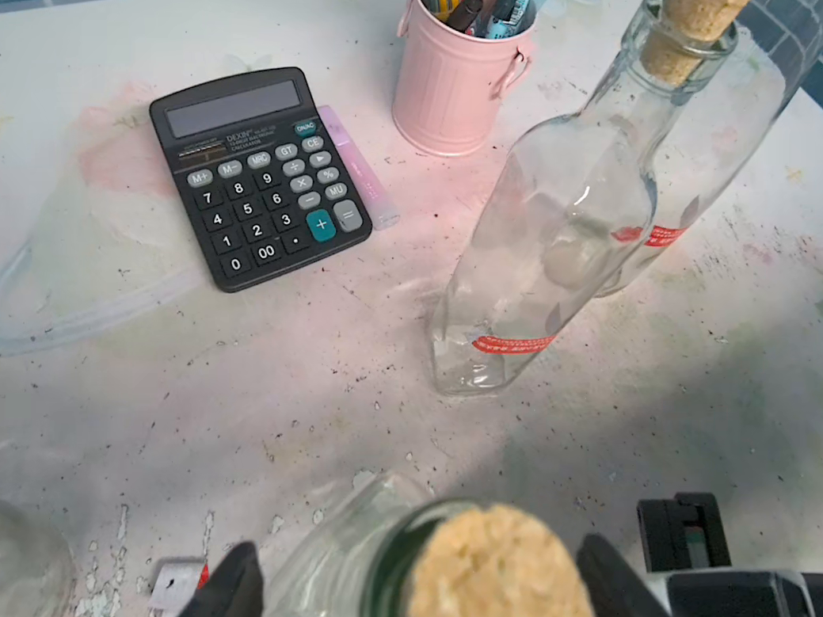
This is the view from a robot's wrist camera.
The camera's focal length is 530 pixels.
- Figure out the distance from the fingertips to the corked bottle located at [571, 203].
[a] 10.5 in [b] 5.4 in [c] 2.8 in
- b
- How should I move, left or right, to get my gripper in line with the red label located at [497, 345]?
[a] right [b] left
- a
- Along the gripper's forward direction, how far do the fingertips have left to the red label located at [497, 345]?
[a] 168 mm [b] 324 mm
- a
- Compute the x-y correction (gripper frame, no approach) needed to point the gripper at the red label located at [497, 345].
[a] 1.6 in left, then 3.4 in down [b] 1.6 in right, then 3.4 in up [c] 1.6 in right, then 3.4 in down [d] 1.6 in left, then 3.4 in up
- c
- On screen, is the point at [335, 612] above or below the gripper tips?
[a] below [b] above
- a
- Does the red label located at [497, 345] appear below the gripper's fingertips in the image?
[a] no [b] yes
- a
